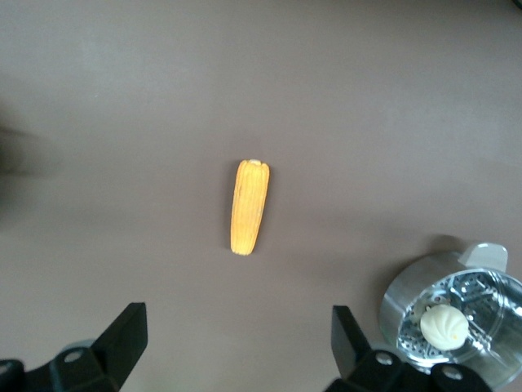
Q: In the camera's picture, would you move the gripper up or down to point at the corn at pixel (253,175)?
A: up
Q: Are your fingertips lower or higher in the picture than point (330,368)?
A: higher
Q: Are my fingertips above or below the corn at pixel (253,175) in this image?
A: below
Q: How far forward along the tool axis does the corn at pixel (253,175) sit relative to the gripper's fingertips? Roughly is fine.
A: 33 cm
